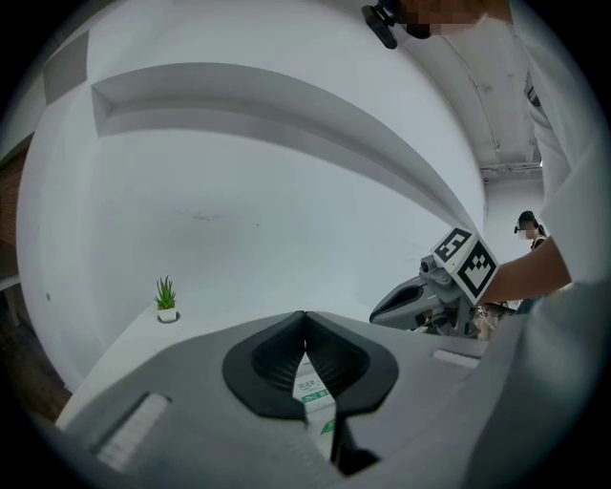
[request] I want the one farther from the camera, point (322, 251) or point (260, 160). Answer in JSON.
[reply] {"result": "point (322, 251)"}
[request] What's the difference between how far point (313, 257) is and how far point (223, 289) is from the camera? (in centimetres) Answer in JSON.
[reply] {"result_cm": 11.1}
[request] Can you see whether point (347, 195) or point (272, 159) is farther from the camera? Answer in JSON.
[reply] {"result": "point (347, 195)"}
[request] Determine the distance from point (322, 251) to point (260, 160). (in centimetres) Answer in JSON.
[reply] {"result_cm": 40.2}
